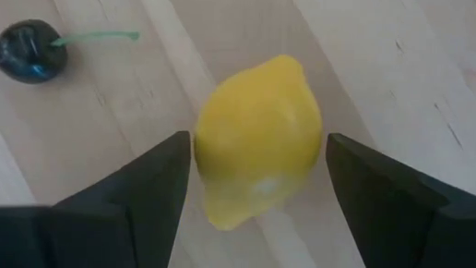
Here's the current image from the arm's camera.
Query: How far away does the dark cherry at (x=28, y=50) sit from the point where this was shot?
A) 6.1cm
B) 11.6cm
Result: B
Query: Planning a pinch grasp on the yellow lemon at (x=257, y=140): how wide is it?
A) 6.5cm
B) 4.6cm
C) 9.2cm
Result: B
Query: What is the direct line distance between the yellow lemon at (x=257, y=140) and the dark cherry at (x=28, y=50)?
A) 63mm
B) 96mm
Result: B
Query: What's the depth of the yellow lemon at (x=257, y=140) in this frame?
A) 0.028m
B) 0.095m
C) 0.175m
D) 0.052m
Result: B
